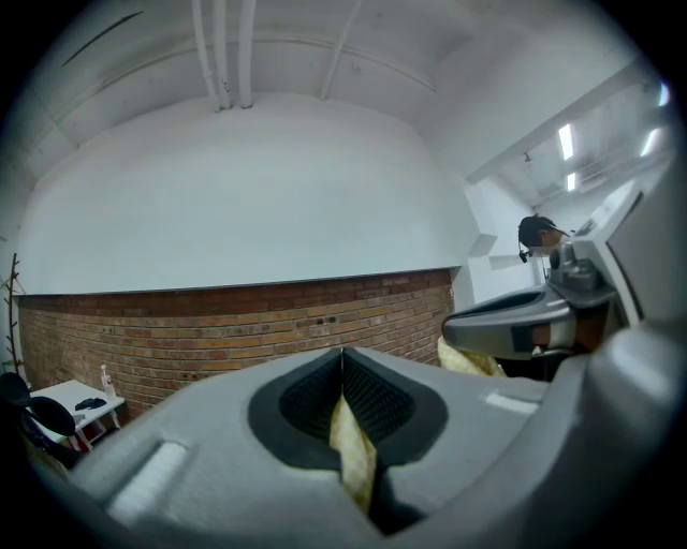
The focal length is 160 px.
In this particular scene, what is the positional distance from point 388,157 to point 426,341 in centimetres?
146.9

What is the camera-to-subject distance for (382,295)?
1.016 metres

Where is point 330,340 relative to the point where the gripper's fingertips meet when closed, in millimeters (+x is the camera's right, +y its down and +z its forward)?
(-87, 330, 751)

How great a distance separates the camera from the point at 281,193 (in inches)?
31.18

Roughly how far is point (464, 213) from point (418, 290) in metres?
0.721

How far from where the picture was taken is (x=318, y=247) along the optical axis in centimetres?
80.9

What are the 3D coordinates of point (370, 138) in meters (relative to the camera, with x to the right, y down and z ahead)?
(0.220, -1.102, 1.108)

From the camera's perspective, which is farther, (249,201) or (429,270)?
(429,270)

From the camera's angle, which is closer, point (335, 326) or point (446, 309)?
point (335, 326)

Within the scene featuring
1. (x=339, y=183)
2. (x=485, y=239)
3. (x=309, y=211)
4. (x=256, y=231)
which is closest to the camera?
(x=256, y=231)

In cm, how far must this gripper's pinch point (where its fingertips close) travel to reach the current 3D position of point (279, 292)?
79.1

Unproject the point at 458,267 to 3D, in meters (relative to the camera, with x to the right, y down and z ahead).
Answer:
(0.951, -0.037, 1.183)

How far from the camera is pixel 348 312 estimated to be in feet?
3.031

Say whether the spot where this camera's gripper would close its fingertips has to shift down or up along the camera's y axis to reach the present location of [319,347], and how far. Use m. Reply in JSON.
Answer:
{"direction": "down", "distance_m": 0.365}

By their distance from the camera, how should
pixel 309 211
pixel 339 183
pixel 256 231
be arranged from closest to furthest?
pixel 256 231, pixel 309 211, pixel 339 183

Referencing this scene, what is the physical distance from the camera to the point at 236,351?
695 millimetres

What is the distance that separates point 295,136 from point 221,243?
33.60 inches

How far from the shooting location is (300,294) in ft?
2.794

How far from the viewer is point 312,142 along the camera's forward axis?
91.7 centimetres

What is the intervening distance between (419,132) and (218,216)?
6.880 feet

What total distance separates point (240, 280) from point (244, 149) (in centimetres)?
80.6

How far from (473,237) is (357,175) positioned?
0.972 meters

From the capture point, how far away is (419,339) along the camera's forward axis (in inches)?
41.54

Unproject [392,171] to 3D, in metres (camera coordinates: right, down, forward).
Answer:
(0.368, -0.776, 1.098)

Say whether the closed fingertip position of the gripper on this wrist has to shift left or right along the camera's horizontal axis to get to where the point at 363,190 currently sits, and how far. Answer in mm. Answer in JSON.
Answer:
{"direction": "right", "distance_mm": 114}

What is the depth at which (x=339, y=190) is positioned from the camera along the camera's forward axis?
35.82 inches

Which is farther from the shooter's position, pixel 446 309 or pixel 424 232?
pixel 446 309
